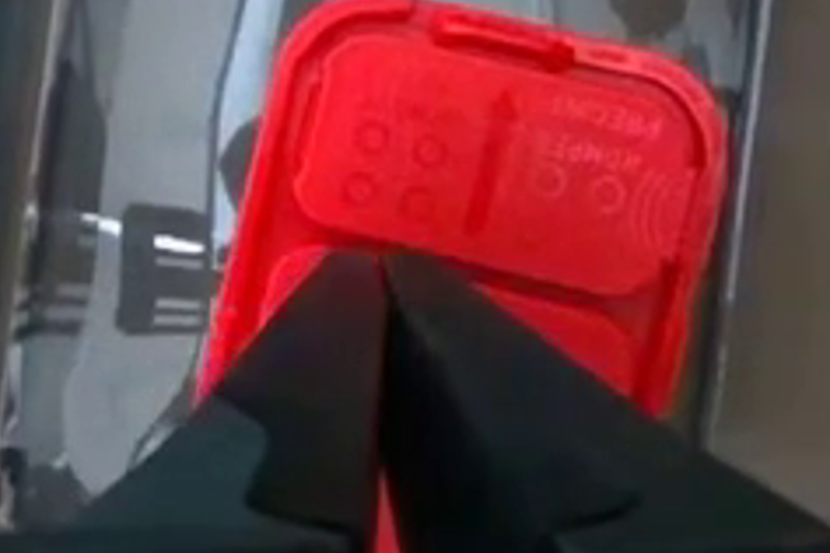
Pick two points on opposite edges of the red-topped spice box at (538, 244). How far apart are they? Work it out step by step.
True size ≈ 4.8 cm
Endpoints: (249, 175), (699, 283)
Apparent size = √((699 − 249)² + (283 − 175)²) = 463 px
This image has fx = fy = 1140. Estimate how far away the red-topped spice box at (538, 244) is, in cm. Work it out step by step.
Distance = focal length × true size ÷ apparent size = 1140 × 4.8 ÷ 463 = 11.8 cm
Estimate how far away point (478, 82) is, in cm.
11.7
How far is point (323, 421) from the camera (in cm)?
6.9
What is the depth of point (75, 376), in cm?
20.3
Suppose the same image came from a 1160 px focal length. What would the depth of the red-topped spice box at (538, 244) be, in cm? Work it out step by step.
Distance = focal length × true size ÷ apparent size = 1160 × 4.8 ÷ 463 = 12.0 cm
